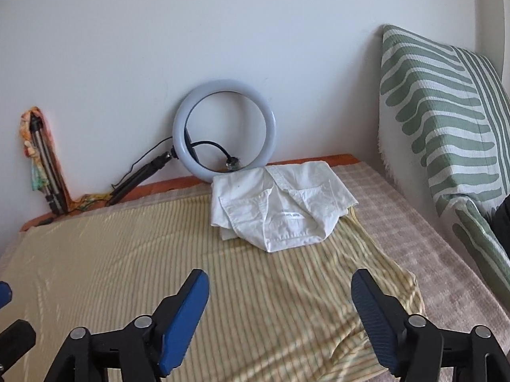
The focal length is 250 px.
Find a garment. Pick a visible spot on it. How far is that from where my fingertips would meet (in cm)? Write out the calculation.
Where the fingertips would meet: pixel (284, 274), depth ≈ 12.9 cm
Garment: pixel (281, 206), depth ≈ 43.6 cm
Ahead = object depth − fingertip depth = 43.6 − 12.9 = 30.7 cm
Right of the fingertips ≈ -0.2 cm
Down from the fingertips ≈ -3.8 cm
Distance = √(ahead² + right² + down²) = √(30.7² + (-0.2)² + (-3.8)²) = 30.9 cm
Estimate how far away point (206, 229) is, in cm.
43.1
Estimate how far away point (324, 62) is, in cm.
51.9
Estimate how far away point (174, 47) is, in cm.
41.2
